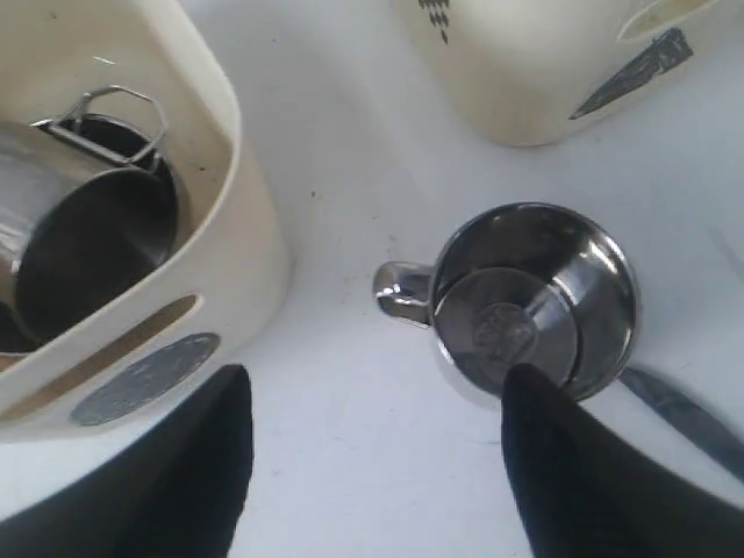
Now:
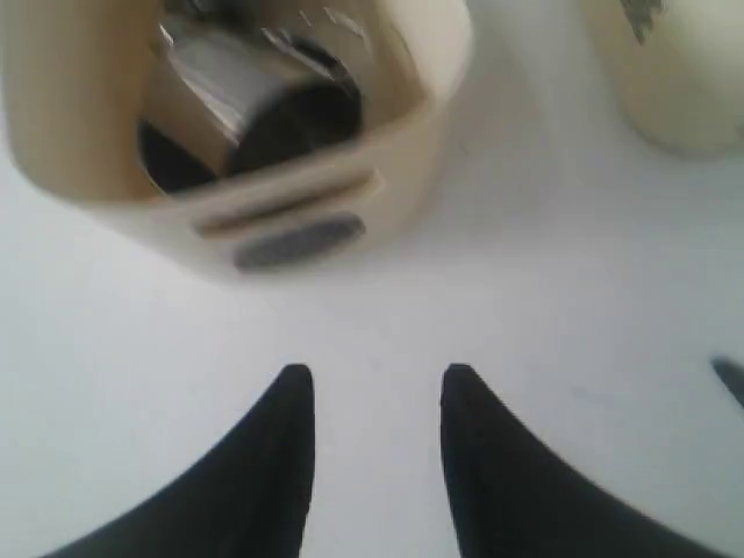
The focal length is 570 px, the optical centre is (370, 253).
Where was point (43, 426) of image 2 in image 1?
out of view
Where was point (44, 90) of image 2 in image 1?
out of view
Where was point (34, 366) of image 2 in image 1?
out of view
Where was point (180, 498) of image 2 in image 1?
on the gripper
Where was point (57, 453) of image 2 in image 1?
out of view
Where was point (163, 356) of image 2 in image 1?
hidden
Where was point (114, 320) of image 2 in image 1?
out of view
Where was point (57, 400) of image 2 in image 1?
out of view
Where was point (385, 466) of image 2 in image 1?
out of view
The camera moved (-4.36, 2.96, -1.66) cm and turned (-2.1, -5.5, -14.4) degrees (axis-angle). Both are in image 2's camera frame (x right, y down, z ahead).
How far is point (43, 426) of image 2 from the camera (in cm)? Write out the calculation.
Same point in image 1: out of view, so can't triangulate
Depth by eye ~ 30.8 cm
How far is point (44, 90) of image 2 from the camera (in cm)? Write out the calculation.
Same point in image 1: out of view, so can't triangulate
Depth by eye ~ 24.5 cm
